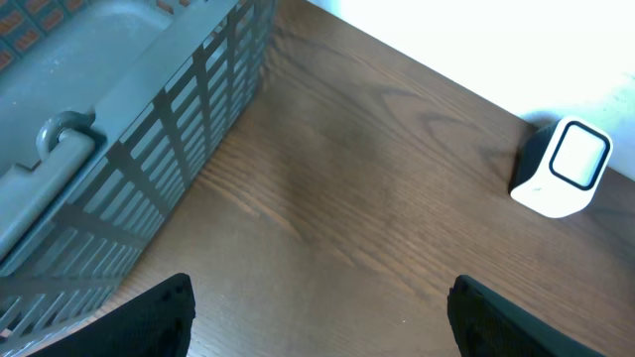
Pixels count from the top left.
<question>Depth estimate for point (161, 195), please. Round it.</question>
<answer>0.27 m</answer>
<question>Camera-to-point (248, 252) range? Round it.</question>
<answer>0.38 m</answer>
<question>Point (229, 233) and point (383, 112): how much farther off is the second one? Round it.</question>
<answer>0.10 m</answer>
<question>Camera-to-point (276, 137) range? Round it.</question>
<answer>0.44 m</answer>
<question>Depth reading at point (190, 21)? Round it.</question>
<answer>0.18 m</answer>
